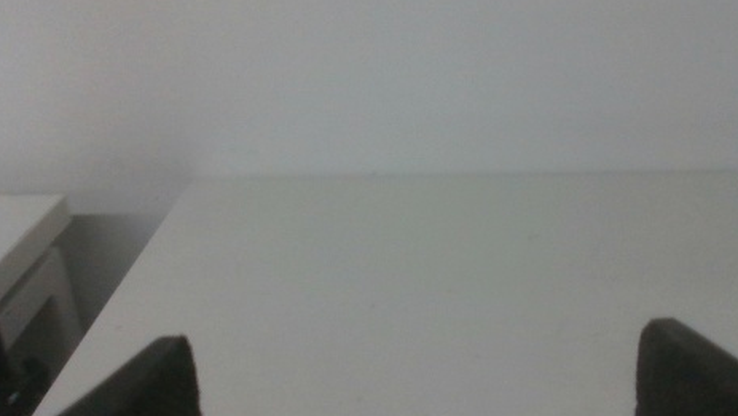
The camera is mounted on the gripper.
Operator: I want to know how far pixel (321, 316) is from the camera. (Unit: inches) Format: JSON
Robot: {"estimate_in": 18.4}
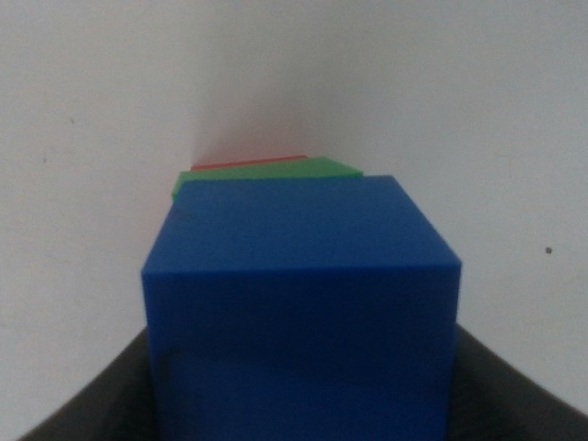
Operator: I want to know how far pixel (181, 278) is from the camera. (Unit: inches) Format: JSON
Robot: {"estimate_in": 3.7}
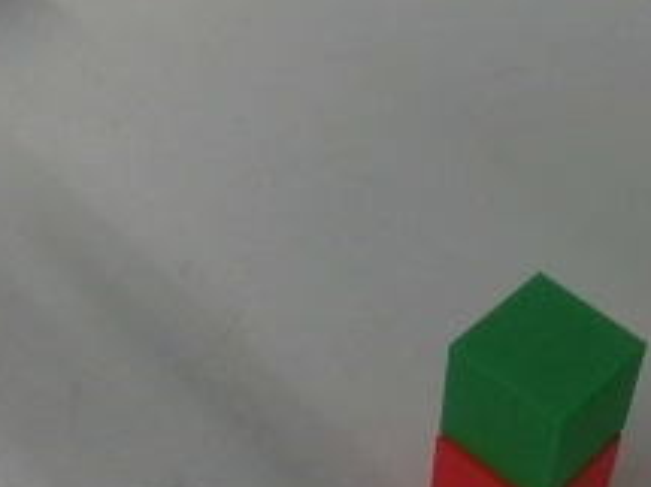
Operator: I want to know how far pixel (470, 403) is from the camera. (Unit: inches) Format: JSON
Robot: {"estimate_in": 19.1}
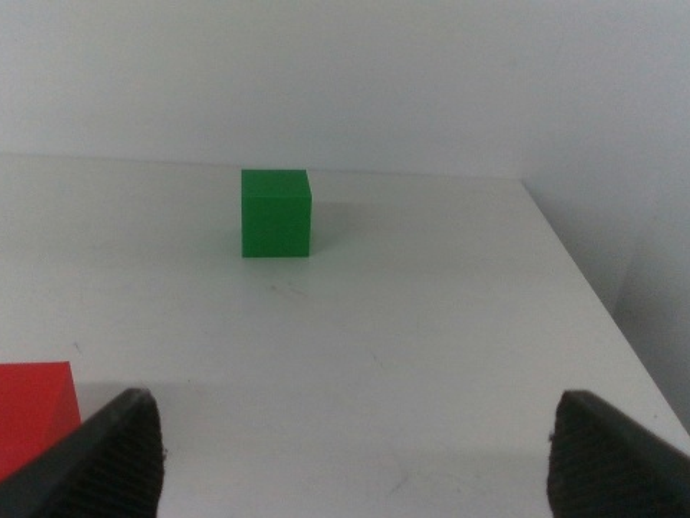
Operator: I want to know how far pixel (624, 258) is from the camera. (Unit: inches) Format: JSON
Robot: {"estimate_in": 28.4}
